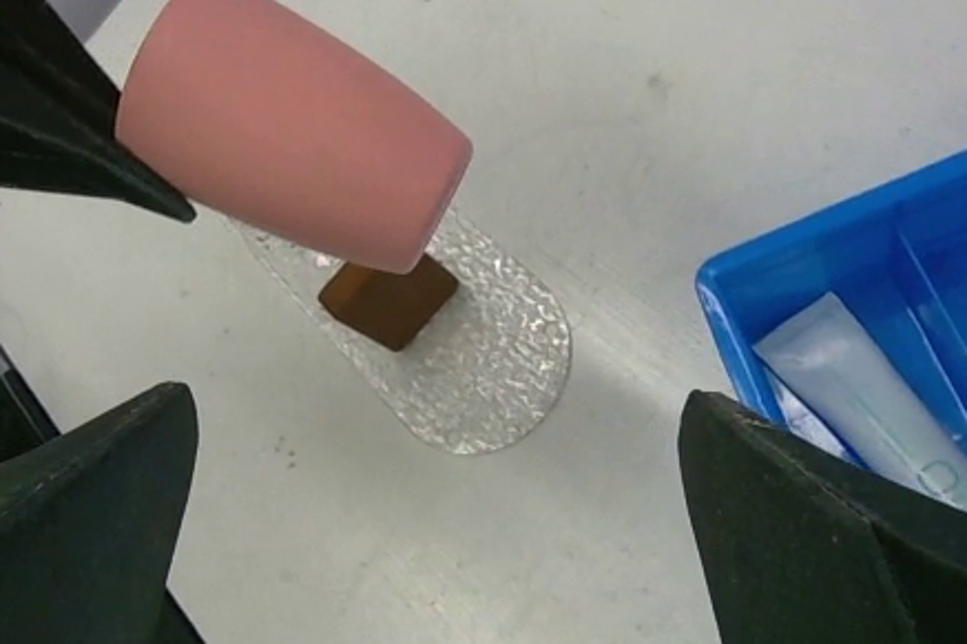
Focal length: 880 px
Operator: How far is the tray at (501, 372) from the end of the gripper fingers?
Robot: About 14.2 inches.
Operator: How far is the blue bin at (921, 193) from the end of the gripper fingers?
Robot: About 12.0 inches.
